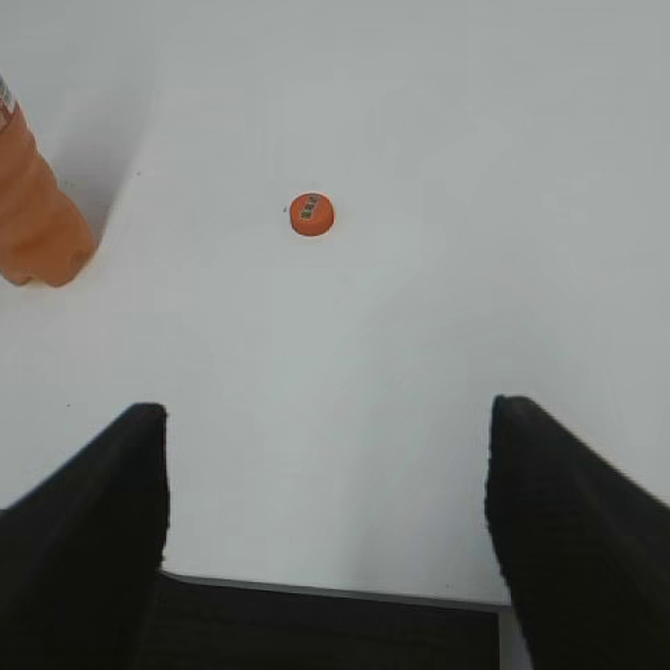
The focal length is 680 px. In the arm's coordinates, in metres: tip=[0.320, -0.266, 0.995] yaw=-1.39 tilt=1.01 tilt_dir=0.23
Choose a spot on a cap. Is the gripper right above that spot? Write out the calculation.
Cap: at (309, 212)
Going straight down, the gripper lands at: (359, 645)
Gap right in the image ≈ -0.024 m
Gap up in the image ≈ 0.252 m
Image right, in the arm's axes = (cos(yaw), sin(yaw)) = (cos(-1.39), sin(-1.39)) = (0.180, -0.984)
Image up, in the arm's axes = (-sin(yaw), cos(yaw)) = (0.984, 0.180)
Move = gap right · image right + gap up · image up = -0.024 · (0.180, -0.984) + 0.252 · (0.984, 0.180) = (0.244, 0.069) m
New position = tip + move = (0.320, -0.266) + (0.244, 0.069) = (0.564, -0.197) m
Length of the move = √(0.244² + 0.069²) = 0.254 m
Lined up (within 0.02 m)? 0.254 ≥ 0.02, so no
